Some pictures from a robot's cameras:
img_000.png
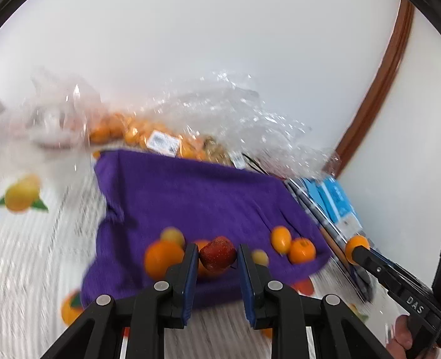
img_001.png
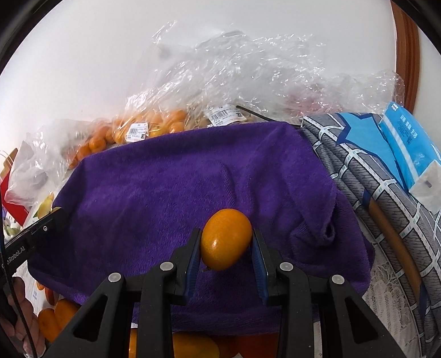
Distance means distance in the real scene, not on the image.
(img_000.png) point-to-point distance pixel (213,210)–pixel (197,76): 11.7 inches
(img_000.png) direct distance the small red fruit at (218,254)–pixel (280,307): 2.3 inches
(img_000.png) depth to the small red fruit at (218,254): 4.4 inches
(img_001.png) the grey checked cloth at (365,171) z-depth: 4.5 inches
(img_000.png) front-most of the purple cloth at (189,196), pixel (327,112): The purple cloth at (189,196)
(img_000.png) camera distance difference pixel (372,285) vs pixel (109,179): 2.4 inches
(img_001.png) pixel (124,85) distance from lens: 12.5 inches
